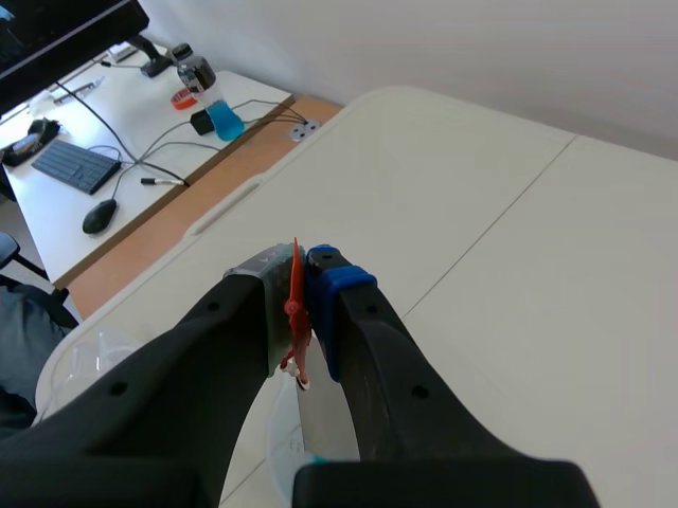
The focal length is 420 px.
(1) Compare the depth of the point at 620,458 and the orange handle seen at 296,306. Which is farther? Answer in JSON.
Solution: {"result": "point at 620,458"}
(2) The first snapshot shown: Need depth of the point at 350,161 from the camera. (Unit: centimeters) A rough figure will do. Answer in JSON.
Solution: {"result_cm": 48}
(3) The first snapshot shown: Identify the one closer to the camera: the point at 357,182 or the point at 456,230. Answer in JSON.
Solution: {"result": "point at 456,230"}
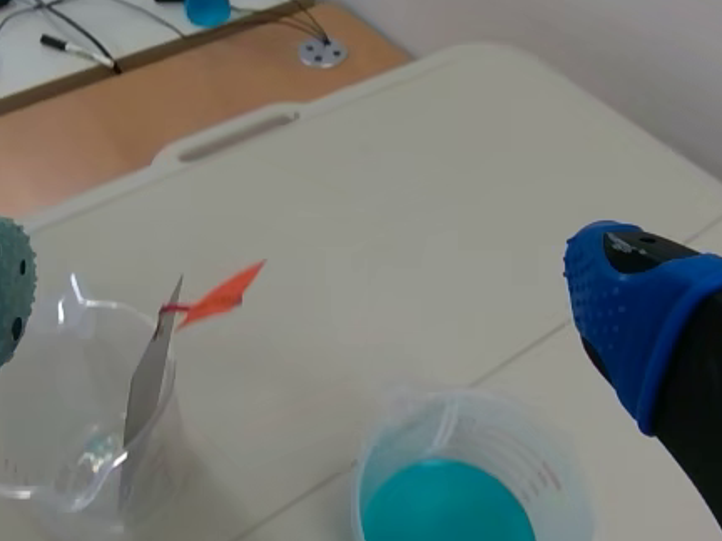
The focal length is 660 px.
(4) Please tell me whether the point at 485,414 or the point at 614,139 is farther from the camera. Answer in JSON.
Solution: {"result": "point at 614,139"}
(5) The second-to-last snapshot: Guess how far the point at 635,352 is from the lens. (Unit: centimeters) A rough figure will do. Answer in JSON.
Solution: {"result_cm": 27}
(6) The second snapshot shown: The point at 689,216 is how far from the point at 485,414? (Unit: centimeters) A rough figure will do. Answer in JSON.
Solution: {"result_cm": 27}
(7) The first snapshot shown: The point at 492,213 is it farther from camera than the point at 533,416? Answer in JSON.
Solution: {"result": true}
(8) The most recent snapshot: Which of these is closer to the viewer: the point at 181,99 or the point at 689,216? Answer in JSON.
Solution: {"result": "point at 689,216"}
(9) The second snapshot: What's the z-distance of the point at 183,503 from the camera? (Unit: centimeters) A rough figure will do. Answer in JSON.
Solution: {"result_cm": 34}
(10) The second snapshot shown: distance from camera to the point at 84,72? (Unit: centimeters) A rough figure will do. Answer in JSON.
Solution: {"result_cm": 90}
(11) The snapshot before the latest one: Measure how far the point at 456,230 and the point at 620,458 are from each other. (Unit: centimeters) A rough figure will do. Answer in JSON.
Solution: {"result_cm": 21}
